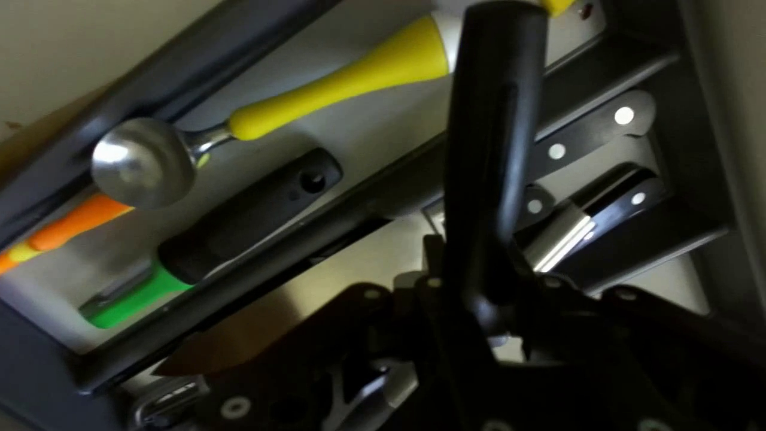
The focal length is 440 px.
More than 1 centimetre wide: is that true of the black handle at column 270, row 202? Yes.
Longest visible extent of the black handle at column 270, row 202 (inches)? 4.3 inches.
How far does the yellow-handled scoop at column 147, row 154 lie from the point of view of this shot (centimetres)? 20.2 centimetres.
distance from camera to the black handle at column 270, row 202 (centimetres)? 23.4 centimetres.
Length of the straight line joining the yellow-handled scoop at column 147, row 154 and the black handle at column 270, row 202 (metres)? 0.061 metres.
